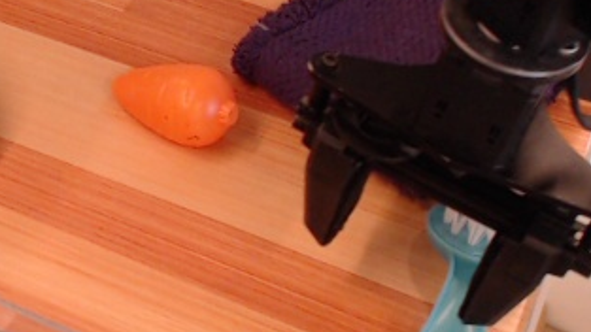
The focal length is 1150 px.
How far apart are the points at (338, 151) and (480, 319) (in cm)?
7.3
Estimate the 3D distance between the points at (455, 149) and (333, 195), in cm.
4.9
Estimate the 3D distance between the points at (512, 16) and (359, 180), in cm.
10.5
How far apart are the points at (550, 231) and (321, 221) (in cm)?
7.5
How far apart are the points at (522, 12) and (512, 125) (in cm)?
3.9
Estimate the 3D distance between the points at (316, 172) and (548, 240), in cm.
7.3
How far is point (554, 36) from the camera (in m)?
0.298
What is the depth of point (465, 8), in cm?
31.4
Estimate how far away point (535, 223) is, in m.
0.346
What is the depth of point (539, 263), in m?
0.340
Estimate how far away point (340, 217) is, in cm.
39.2
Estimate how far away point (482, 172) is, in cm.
33.6
